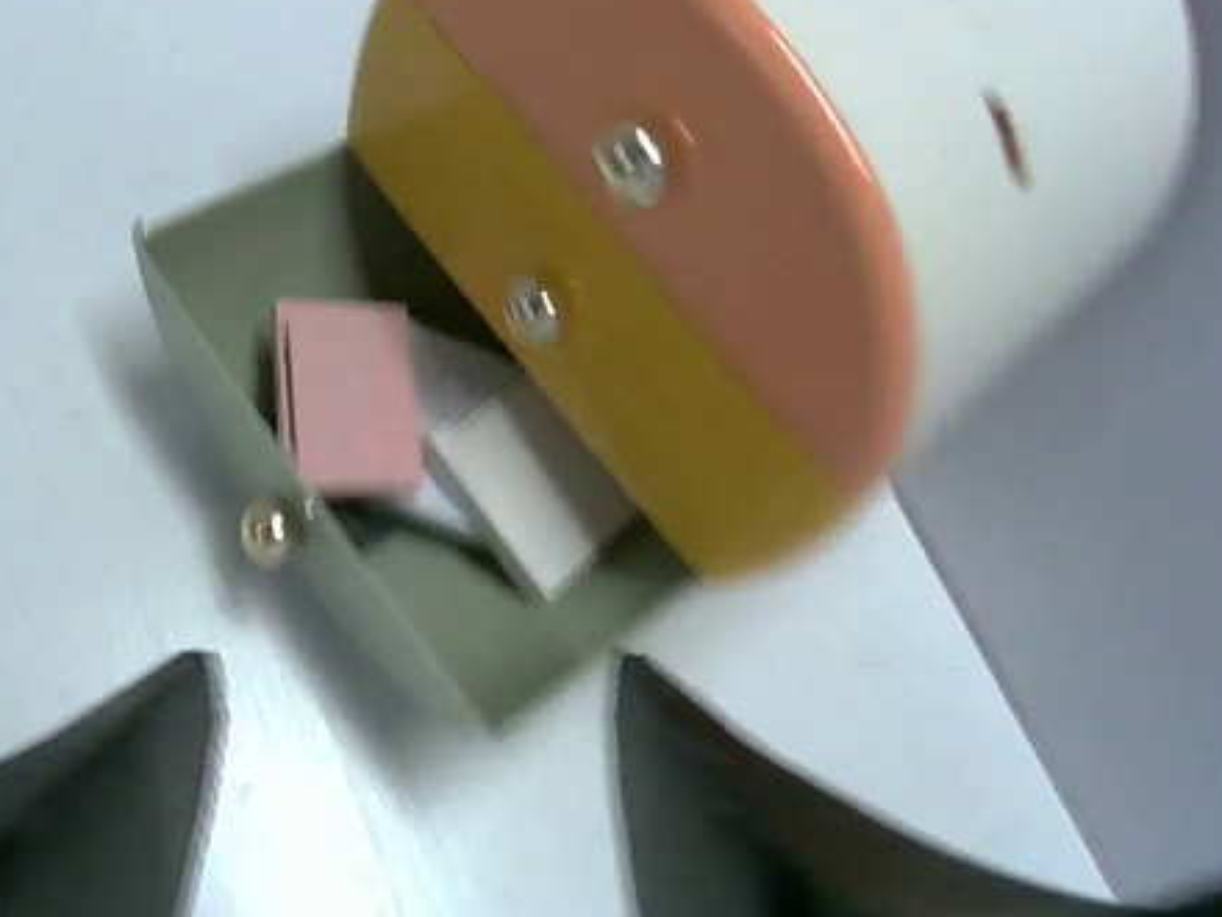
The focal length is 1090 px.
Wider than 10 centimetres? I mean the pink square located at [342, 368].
No
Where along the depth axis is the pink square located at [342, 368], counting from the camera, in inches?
16.0 inches
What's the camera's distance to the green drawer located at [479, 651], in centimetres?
41.0 centimetres
